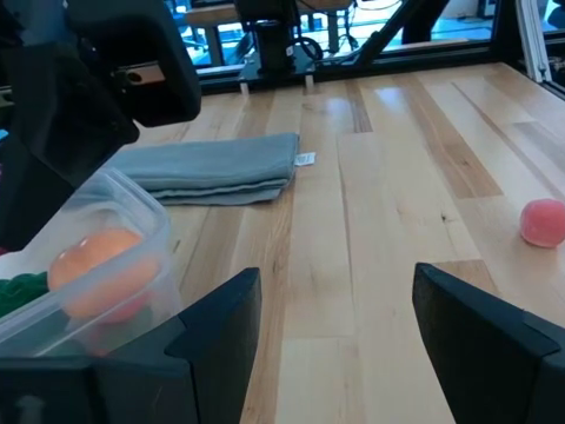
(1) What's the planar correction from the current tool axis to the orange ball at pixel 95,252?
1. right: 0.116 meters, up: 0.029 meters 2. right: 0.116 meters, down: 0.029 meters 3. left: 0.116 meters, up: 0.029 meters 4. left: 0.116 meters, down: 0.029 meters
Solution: 4
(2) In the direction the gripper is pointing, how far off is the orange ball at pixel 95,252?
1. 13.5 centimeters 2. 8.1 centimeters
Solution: 2
